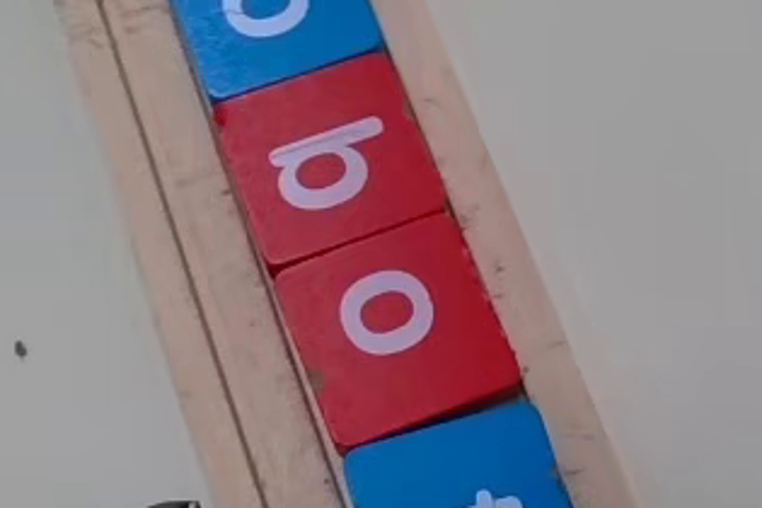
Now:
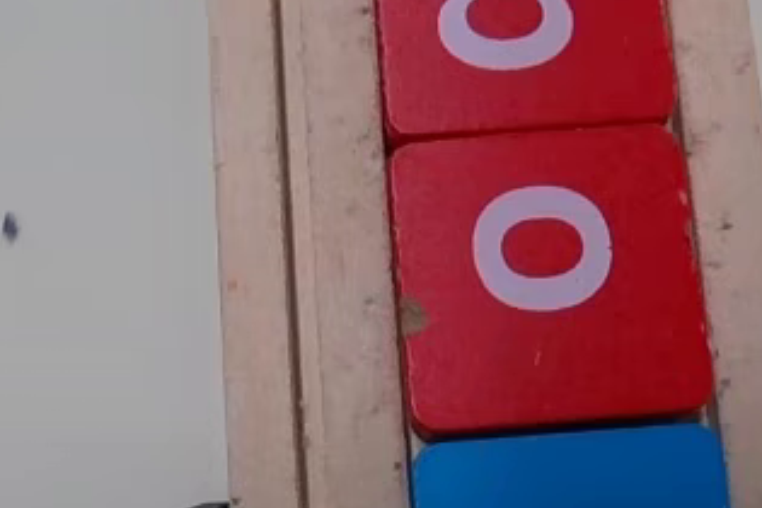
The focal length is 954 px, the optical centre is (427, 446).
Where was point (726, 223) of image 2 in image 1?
[499, 267]
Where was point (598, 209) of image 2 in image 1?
[416, 278]
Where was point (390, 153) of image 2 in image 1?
[273, 279]
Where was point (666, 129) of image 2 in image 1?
[445, 216]
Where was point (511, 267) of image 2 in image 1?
[370, 330]
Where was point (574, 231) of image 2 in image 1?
[404, 295]
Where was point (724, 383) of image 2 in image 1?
[525, 369]
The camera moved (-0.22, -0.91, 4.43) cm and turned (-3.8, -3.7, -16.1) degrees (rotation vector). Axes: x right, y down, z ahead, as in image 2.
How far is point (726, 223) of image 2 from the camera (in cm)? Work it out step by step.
Same point in image 1: (499, 267)
Lens distortion: small
With the camera's turn undone = (499, 267) rotated by (3.8, 3.7, 16.1) degrees = (619, 236)
Disparity in x = 619 - 726 = -107 px
Pixels from centre = 619 - 427 = 192 px
Depth = (focal length * move right - pixels from centre * move ahead) / disparity = (954 * (-0.22) - 192 * 4.43) / (-107) = (-209.88 - 850.56) / (-107) = -1060.44 / (-107) = 9.9 cm
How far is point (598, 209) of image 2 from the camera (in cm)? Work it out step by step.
Same point in image 1: (416, 278)
Lens distortion: small
With the camera's turn undone = (416, 278) rotated by (3.8, 3.7, 16.1) degrees = (534, 224)
Disparity in x = 534 - 598 = -64 px
Pixels from centre = 534 - 427 = 107 px
Depth = (focal length * move right - pixels from centre * move ahead) / disparity = (954 * (-0.22) - 107 * 4.43) / (-64) = (-209.88 - 474.01) / (-64) = -683.89 / (-64) = 10.7 cm
